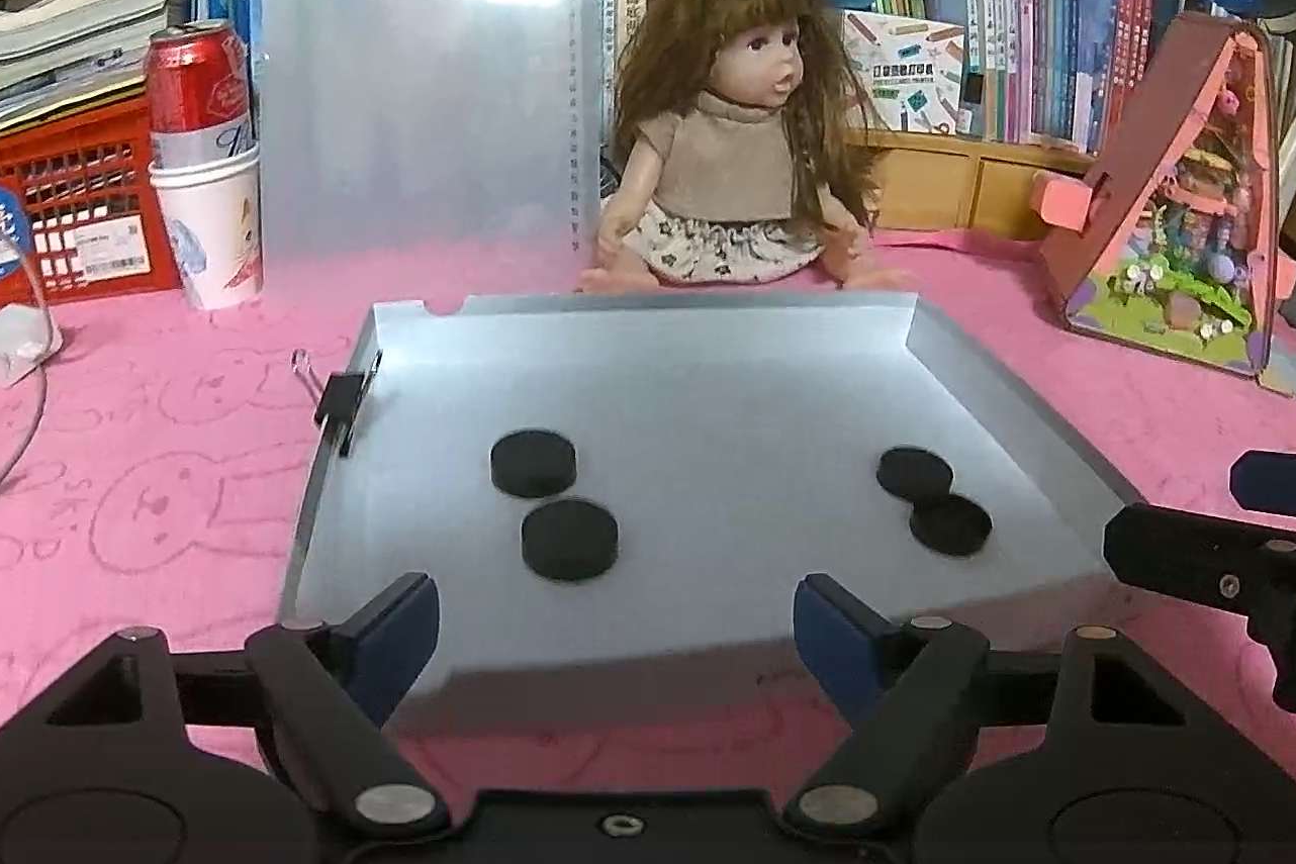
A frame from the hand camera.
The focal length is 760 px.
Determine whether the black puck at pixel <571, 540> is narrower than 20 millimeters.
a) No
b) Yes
a) No
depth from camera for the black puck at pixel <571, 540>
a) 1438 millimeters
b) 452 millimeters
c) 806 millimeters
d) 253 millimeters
d) 253 millimeters
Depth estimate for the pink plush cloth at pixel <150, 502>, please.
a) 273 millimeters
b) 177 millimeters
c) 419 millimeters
a) 273 millimeters
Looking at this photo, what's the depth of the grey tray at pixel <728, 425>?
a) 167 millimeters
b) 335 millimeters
b) 335 millimeters
